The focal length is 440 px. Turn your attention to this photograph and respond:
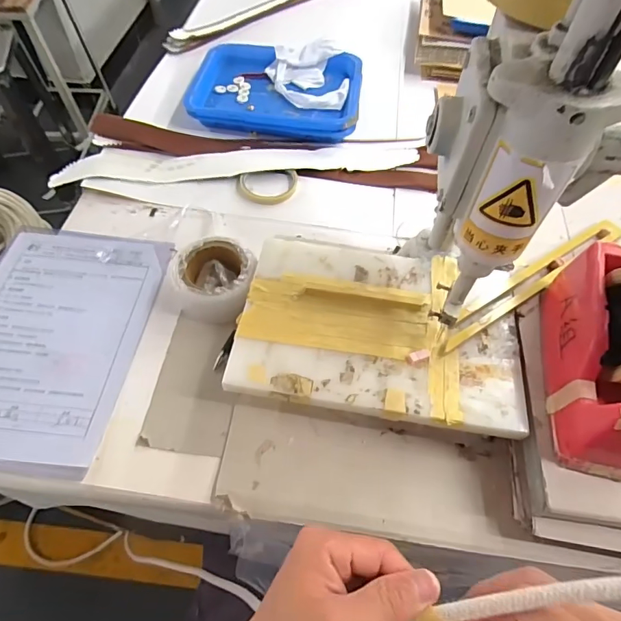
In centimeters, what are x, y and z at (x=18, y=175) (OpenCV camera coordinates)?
(-104.0, -48.0, 156.8)

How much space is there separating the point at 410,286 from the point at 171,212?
35.4 centimetres

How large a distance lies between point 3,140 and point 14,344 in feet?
5.443

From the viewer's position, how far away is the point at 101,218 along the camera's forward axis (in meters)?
0.620

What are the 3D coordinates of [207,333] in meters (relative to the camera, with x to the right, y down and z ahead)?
(-0.124, 0.028, 0.529)

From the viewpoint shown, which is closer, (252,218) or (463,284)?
(463,284)

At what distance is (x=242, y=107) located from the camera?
74.0 centimetres

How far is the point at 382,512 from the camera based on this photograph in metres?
0.429

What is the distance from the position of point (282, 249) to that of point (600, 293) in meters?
0.327

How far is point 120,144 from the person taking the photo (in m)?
0.682

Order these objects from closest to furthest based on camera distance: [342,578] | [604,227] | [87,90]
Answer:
[342,578] < [604,227] < [87,90]

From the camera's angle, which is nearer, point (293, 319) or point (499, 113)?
point (499, 113)

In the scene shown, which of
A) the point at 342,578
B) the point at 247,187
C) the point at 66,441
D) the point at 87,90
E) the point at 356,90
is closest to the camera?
the point at 342,578

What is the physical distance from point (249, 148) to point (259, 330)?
372 millimetres

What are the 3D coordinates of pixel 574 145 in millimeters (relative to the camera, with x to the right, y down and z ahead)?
(155, -96, 257)

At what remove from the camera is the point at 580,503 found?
0.386m

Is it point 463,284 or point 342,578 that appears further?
point 463,284

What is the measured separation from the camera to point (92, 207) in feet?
2.060

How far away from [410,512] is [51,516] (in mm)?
973

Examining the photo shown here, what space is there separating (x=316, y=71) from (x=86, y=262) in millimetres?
520

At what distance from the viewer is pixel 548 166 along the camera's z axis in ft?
0.884

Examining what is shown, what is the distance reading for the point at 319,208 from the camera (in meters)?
0.662

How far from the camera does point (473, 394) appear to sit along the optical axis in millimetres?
435
